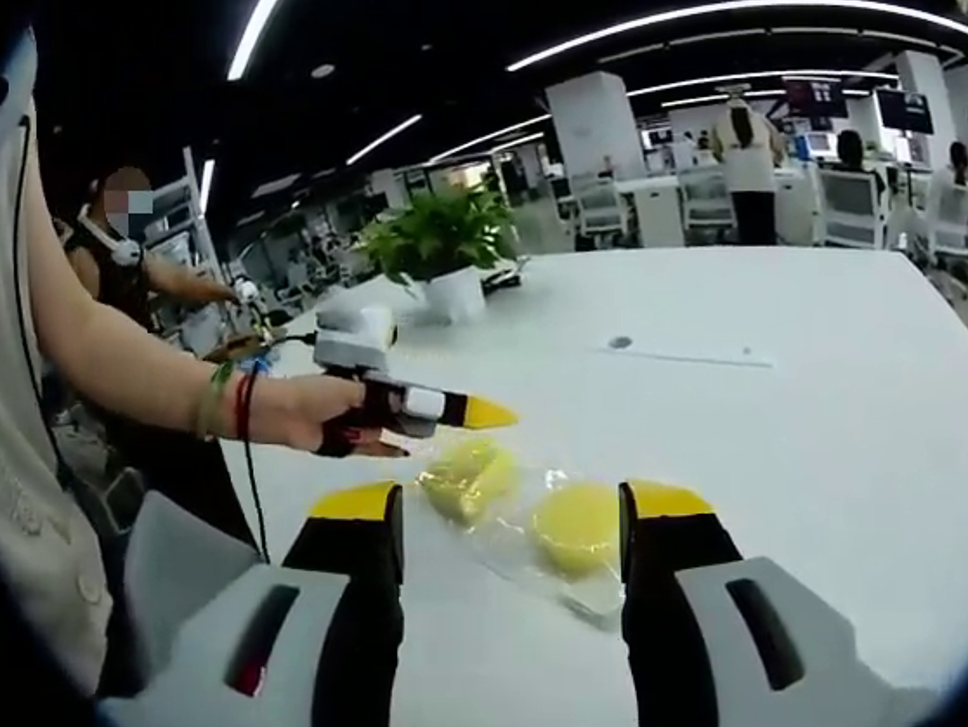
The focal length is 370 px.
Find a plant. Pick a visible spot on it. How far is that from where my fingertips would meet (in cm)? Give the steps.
Where the fingertips would meet: pixel (541, 475), depth ≈ 12.8 cm
Plant: pixel (448, 233), depth ≈ 80.1 cm
Forward = object depth − fingertip depth = 80.1 − 12.8 = 67.3 cm
Right of the fingertips ≈ -15.2 cm
Down from the fingertips ≈ -26.5 cm
Total distance = √(forward² + right² + down²) = √(67.3² + (-15.2)² + (-26.5)²) = 73.9 cm
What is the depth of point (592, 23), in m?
2.946
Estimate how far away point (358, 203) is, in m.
5.594
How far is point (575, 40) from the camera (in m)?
3.168
